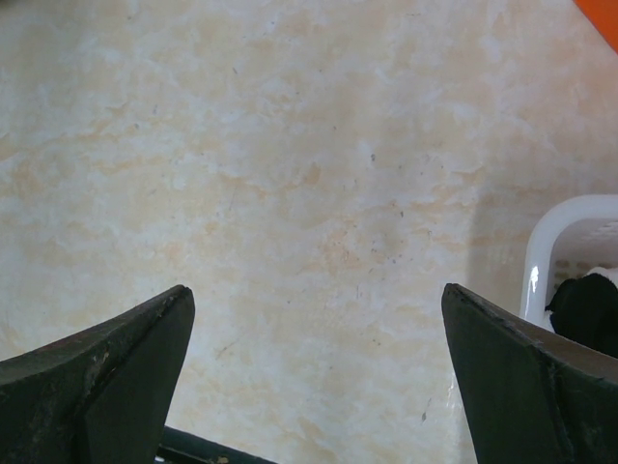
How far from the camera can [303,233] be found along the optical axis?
39.0cm

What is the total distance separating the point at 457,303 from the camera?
0.132 m

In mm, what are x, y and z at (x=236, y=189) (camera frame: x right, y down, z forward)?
(-69, -40, 405)

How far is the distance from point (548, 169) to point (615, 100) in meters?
0.075

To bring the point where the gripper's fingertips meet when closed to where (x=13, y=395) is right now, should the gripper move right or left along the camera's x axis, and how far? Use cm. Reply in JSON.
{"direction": "left", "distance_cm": 4.8}

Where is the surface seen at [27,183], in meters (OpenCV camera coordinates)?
(-0.304, -0.053, 0.463)

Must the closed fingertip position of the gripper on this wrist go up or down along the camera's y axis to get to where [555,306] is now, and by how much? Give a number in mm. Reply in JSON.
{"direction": "down", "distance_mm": 28}

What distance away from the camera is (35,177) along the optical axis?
0.460m

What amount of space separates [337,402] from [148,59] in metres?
0.383

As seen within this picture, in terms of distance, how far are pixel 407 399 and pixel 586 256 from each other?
0.635 ft

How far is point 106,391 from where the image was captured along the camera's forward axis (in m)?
0.091

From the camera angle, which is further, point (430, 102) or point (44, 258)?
point (44, 258)

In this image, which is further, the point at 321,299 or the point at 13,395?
the point at 321,299

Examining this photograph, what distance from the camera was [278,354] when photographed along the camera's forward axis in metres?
0.399

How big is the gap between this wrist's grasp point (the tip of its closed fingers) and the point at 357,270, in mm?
234

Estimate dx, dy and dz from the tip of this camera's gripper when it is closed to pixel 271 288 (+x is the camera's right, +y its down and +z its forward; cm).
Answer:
(-3.8, 3.2, 25.0)

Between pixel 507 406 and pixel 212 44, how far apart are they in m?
0.408

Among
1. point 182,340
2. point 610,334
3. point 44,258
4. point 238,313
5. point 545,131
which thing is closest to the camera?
point 182,340

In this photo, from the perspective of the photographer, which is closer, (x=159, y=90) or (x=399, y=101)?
(x=399, y=101)

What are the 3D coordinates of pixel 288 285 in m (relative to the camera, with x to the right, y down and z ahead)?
(-0.019, 0.050, 0.395)

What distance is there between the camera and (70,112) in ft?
1.468

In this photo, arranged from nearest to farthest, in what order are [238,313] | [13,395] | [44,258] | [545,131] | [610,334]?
[13,395] → [610,334] → [545,131] → [238,313] → [44,258]

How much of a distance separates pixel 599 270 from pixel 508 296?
8.8 cm

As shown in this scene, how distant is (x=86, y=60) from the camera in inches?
17.39

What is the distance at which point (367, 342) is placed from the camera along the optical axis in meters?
0.378

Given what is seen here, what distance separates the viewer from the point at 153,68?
42.4cm

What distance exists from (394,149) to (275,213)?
0.124 metres
